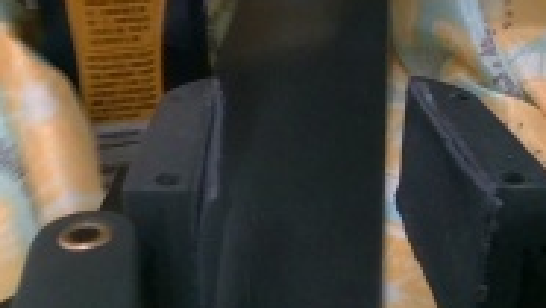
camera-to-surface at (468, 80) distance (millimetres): 220
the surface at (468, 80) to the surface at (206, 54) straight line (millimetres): 94
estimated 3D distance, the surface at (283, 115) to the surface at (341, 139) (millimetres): 18
